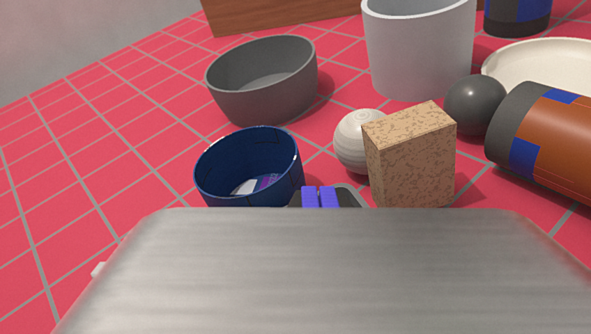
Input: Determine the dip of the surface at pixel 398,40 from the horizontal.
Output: 89°
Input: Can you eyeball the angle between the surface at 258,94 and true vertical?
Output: 2°
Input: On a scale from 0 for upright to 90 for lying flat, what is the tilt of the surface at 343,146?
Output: 26°
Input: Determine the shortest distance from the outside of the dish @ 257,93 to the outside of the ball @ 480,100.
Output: 11 cm
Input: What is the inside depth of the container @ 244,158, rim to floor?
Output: 4 cm
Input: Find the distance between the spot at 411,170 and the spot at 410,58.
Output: 12 cm
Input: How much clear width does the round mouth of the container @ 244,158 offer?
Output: 6 cm
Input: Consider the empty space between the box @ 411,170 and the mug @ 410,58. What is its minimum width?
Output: 8 cm
